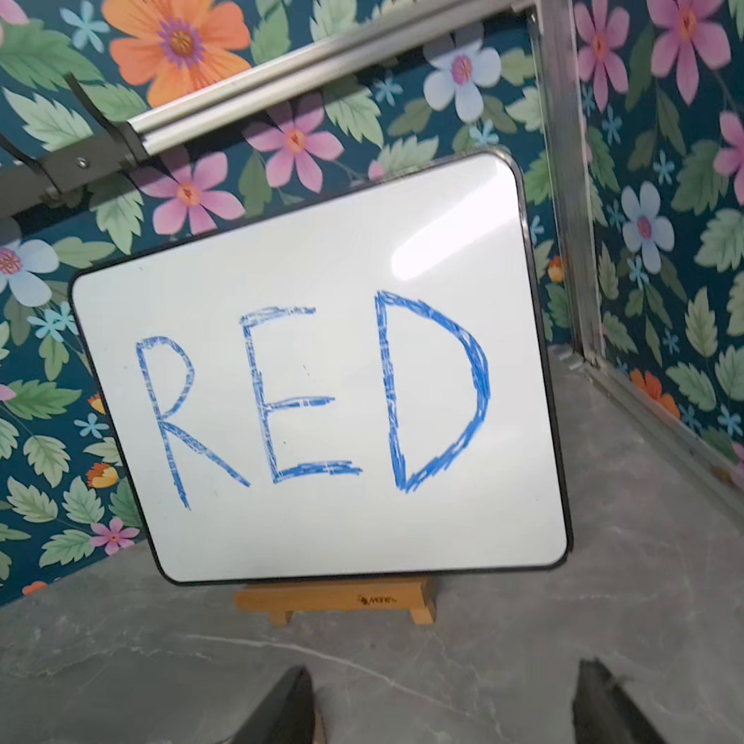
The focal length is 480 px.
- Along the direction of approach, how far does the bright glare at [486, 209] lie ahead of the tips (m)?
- 0.291 meters
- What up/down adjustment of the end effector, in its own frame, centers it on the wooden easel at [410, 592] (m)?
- down: 0.211 meters
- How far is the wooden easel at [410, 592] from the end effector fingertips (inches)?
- 12.4 inches
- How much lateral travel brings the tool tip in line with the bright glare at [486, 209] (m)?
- right: 0.037 meters
